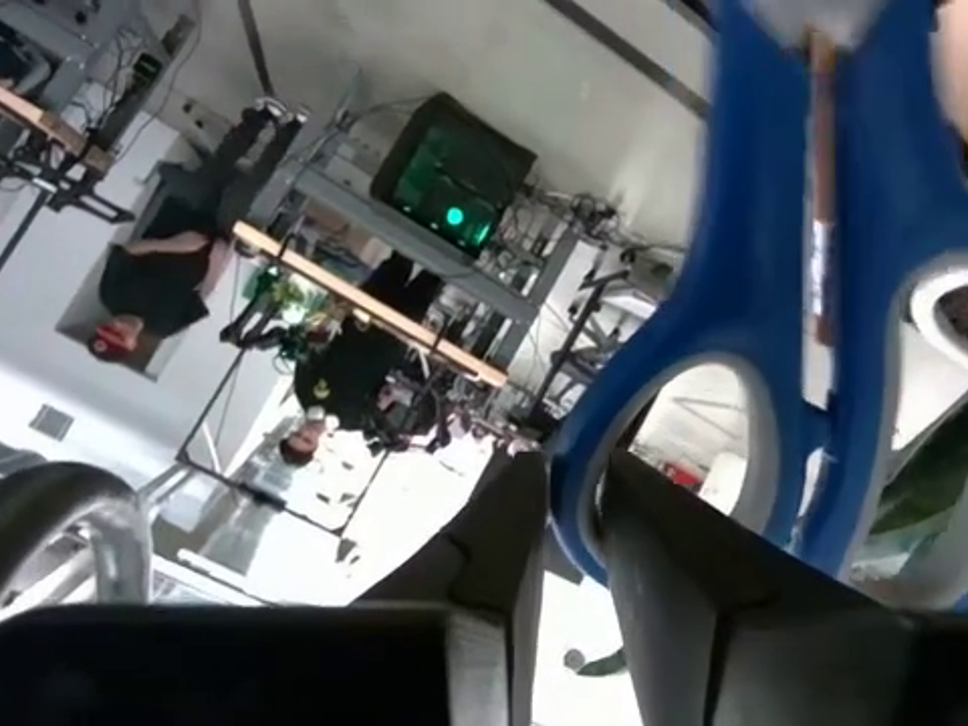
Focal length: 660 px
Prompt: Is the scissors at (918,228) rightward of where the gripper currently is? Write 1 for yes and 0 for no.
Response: 1

